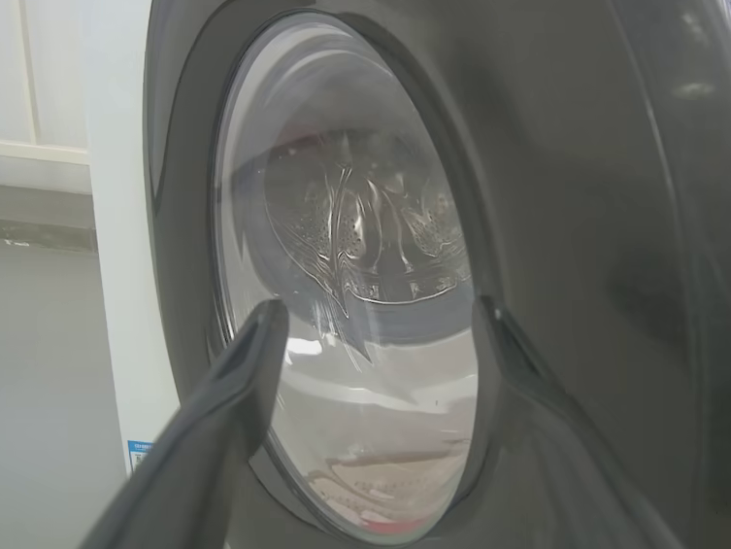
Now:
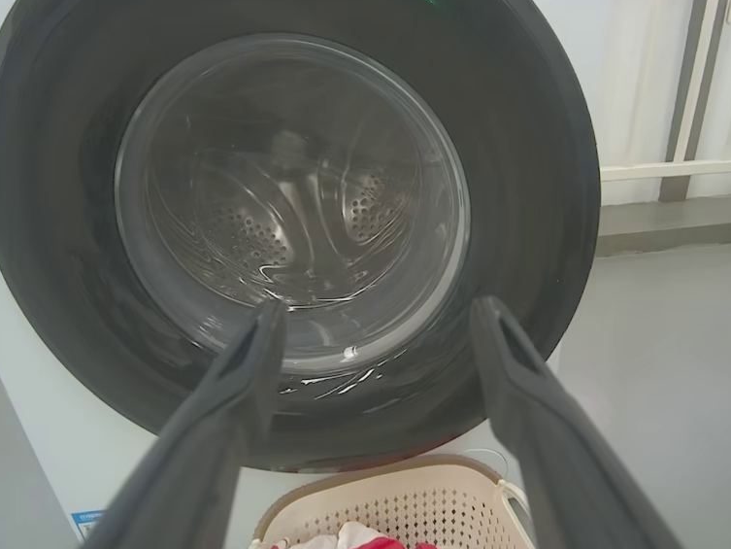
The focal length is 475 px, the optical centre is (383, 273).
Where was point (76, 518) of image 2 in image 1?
[130, 446]
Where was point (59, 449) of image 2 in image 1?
[134, 378]
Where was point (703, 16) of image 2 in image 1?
out of view
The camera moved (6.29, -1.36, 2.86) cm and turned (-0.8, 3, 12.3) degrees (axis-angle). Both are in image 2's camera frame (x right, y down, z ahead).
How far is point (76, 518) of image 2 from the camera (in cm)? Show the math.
Match in image 1: (130, 446)
Lens distortion: too large to triangulate
Depth by eye ≈ 53.1 cm
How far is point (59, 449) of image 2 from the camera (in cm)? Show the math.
Match in image 1: (134, 378)
Lens distortion: too large to triangulate
Depth by eye ≈ 48.8 cm
